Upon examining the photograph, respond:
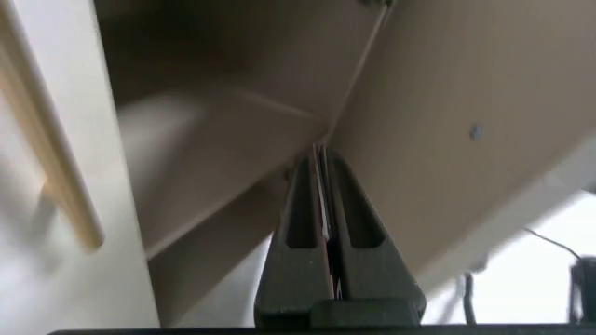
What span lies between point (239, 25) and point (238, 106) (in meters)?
0.174

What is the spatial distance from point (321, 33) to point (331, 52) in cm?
3.4

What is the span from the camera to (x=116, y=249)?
278mm

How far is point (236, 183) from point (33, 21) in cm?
28.4

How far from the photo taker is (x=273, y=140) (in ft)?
1.592

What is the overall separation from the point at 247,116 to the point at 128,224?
0.940ft

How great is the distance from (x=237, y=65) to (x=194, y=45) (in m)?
0.115

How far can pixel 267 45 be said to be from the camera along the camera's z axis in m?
0.554

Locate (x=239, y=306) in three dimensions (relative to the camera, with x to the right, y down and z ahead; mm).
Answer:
(-131, 311, 697)

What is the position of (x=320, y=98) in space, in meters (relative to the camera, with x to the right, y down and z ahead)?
(0.043, -0.130, 0.537)

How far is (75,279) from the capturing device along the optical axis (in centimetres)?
25.0

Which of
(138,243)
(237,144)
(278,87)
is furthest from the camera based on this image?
(278,87)

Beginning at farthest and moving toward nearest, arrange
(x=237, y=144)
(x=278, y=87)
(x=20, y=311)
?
1. (x=278, y=87)
2. (x=237, y=144)
3. (x=20, y=311)

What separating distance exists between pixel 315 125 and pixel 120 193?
14.23 inches

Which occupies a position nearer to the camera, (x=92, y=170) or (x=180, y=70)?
(x=92, y=170)

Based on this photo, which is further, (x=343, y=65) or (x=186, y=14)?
(x=186, y=14)

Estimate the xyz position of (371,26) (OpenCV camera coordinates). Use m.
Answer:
(0.106, -0.207, 0.430)

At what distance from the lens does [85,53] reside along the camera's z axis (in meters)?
0.168

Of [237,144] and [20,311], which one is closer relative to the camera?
[20,311]

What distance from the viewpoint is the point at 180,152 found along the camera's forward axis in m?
0.420

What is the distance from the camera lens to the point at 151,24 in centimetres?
65.5

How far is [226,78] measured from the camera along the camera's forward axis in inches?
22.78

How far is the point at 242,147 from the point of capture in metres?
0.457
